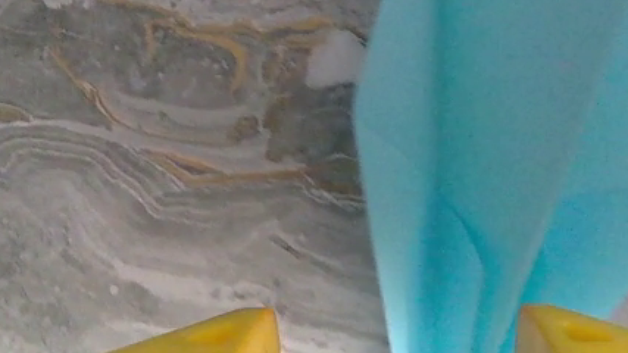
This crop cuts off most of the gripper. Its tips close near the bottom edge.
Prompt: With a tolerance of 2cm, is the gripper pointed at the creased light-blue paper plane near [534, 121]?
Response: No.

